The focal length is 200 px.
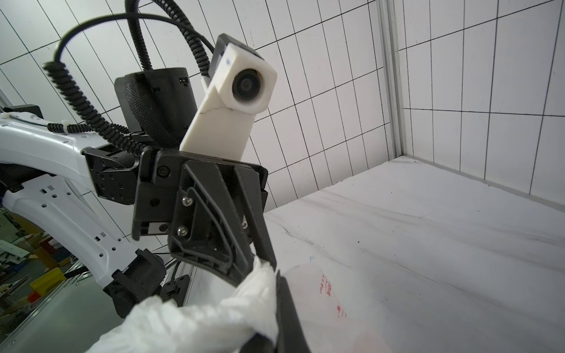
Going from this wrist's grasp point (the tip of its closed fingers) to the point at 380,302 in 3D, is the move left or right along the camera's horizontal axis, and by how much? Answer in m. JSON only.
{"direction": "right", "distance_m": 0.163}

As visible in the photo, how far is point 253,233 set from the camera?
0.12 metres

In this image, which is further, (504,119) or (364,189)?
(364,189)

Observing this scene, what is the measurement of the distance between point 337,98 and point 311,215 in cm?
34.6

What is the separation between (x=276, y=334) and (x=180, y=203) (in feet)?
0.34

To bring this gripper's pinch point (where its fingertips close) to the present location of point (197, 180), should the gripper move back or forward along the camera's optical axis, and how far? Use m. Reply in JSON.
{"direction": "forward", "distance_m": 0.030}

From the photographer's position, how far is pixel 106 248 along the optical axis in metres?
0.34

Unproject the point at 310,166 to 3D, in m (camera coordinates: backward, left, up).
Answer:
(-0.673, -0.123, 0.032)

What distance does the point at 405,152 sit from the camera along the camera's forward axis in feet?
2.24

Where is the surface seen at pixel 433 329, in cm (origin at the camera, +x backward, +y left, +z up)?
(-25.4, -20.5, -18.5)

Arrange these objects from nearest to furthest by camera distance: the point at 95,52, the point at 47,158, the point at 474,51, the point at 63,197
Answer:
the point at 47,158 → the point at 63,197 → the point at 474,51 → the point at 95,52

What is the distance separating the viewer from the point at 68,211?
32.6cm

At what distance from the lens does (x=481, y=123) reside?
428 mm

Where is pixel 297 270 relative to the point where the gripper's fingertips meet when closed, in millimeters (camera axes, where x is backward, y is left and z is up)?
(-16, -13, 1)

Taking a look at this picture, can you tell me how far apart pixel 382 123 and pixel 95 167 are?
0.74m

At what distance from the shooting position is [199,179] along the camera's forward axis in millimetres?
125

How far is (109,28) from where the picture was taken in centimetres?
47.8

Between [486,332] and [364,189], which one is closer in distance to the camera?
[486,332]

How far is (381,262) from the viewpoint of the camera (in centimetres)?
35.8

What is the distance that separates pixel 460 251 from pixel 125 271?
0.57m

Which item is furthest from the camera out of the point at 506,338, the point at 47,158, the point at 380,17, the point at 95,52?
the point at 380,17

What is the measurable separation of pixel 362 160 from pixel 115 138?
69.9cm

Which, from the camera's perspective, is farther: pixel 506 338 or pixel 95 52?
pixel 95 52

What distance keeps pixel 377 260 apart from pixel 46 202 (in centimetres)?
56.2

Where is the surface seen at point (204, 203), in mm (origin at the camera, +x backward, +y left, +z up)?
(-126, 44, -16)

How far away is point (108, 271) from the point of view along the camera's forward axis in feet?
1.10

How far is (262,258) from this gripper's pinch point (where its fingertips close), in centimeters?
1.8
